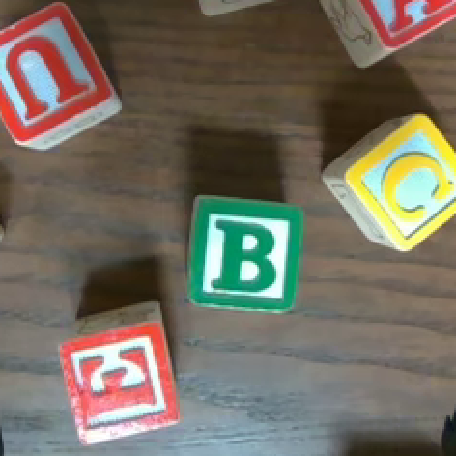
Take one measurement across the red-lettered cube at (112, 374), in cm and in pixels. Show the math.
Physical span ≈ 2.9 cm
Endpoints: (67, 384), (171, 362)
Span in pixels = √((171 - 67)² + (384 - 362)²) = 106 px
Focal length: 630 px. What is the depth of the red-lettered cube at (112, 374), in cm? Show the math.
Depth = focal length × physical span / span in pixels = 630 × 2.9 / 106 = 17.2 cm
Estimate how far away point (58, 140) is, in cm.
19.0
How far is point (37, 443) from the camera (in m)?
0.205
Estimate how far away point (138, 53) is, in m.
0.202
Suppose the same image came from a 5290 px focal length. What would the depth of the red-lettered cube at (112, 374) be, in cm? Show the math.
Depth = focal length × physical span / span in pixels = 5290 × 2.9 / 106 = 144.7 cm
